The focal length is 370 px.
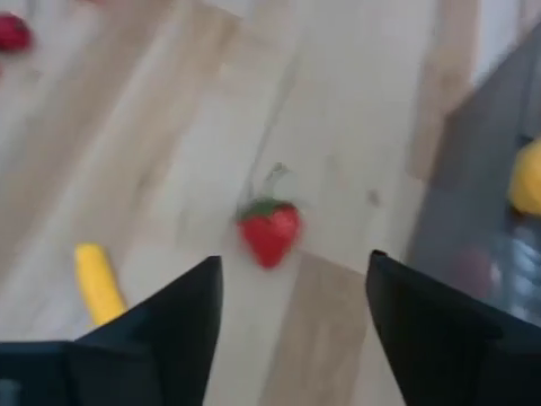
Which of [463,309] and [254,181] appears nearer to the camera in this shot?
[463,309]

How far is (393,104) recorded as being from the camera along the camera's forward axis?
263 millimetres

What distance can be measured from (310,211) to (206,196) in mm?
62

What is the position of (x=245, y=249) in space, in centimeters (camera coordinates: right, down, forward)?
(-1.4, 2.6, 20.1)

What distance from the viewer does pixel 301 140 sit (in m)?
0.234

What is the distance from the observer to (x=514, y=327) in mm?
63

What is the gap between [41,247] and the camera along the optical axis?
0.583 ft

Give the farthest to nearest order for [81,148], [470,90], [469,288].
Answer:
[470,90], [81,148], [469,288]

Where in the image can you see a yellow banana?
(97,281)

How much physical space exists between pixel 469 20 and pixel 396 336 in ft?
1.066

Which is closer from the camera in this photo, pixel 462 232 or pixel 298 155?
pixel 462 232

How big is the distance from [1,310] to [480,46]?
37.6cm

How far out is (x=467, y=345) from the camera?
0.062m

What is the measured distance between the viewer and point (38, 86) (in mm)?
206

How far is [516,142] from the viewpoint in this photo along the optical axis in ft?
0.553

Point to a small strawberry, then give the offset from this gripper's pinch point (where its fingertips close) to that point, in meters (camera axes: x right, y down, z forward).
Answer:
(269, 230), offset (-0.007, -0.006, 0.074)

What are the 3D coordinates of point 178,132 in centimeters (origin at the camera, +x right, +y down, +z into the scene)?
(-5.5, -4.2, 21.7)

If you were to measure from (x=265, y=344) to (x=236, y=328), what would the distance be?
1.7cm

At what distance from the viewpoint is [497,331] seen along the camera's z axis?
0.204ft
